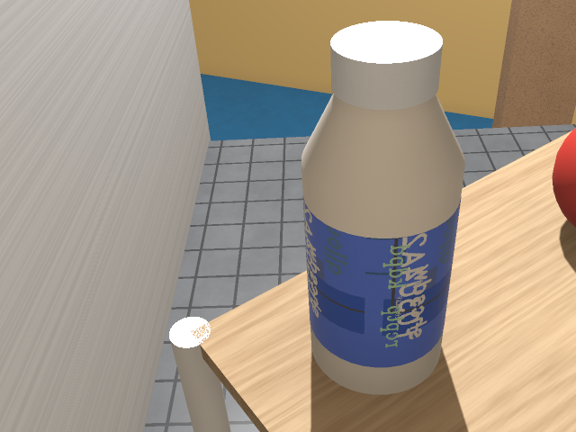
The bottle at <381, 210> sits 17.1 cm from the camera.
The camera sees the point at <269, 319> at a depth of 25.3 cm.
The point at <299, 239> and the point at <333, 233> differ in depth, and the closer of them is the point at <333, 233>.
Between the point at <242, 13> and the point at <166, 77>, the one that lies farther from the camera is the point at <242, 13>.
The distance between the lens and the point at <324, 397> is 22.1 cm.
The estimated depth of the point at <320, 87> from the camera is 276.9 cm.
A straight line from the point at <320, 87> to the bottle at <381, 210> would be 266.2 cm long.
